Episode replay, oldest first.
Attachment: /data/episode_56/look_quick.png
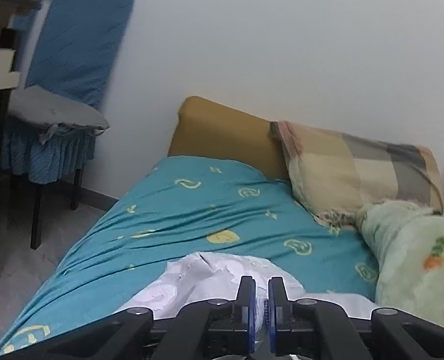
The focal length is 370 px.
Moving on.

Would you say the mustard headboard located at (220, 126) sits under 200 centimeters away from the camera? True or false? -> true
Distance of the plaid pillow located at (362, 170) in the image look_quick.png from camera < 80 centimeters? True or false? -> false
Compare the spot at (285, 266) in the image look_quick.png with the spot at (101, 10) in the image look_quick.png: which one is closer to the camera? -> the spot at (285, 266) in the image look_quick.png
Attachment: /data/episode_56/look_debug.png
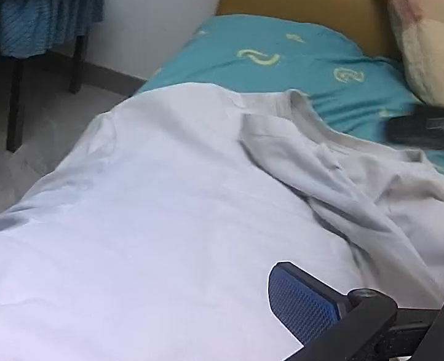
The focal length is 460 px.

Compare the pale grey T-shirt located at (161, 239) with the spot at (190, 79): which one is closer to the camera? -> the pale grey T-shirt located at (161, 239)
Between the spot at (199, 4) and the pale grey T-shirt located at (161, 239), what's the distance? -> approx. 95 centimeters
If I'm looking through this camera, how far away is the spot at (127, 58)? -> approx. 124 centimeters
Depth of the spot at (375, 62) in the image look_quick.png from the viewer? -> approx. 126 centimeters
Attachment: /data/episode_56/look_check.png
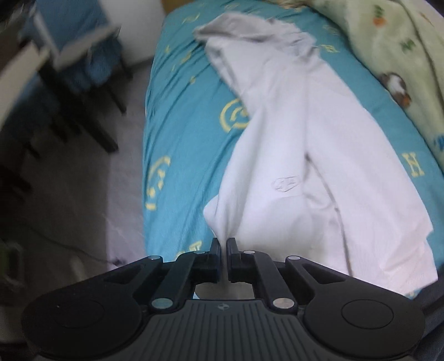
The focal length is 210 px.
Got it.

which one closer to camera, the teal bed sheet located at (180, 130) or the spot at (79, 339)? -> the spot at (79, 339)
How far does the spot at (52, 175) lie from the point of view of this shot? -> approx. 85 centimeters
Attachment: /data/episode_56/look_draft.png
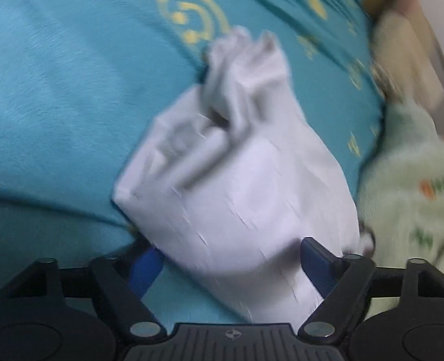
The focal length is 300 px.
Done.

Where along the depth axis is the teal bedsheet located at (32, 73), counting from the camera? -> approx. 12 centimeters
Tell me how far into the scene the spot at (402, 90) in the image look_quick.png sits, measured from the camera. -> approx. 128 centimeters
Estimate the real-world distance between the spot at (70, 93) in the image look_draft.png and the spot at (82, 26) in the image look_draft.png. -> approx. 4 centimeters
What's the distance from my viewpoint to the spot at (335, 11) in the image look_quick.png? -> approx. 122 centimeters
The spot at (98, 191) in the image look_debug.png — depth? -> approx. 34 centimeters
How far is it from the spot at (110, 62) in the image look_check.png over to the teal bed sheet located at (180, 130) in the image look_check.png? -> approx. 81 centimeters
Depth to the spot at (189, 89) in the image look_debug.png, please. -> approx. 45 centimeters
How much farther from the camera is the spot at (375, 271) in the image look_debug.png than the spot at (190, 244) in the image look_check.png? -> 10 centimeters
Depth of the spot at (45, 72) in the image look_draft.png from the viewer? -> approx. 12 centimeters
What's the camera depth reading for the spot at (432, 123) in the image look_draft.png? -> approx. 65 centimeters
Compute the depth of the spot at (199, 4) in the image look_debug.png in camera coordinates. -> approx. 112 centimeters
